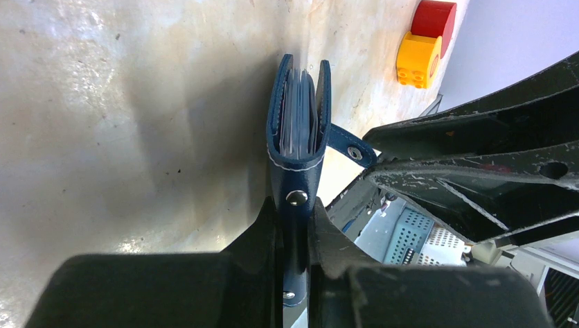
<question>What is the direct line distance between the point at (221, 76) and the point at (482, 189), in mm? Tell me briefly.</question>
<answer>From the point at (221, 76) to the point at (482, 189) it is 142 millimetres.</answer>
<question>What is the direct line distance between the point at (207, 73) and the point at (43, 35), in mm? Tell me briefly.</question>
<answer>From the point at (207, 73) to the point at (43, 35) it is 49 millimetres.</answer>
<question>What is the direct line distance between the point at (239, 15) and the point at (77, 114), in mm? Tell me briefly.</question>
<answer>From the point at (239, 15) to the point at (77, 114) it is 65 millimetres.</answer>
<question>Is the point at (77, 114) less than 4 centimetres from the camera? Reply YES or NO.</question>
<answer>NO</answer>
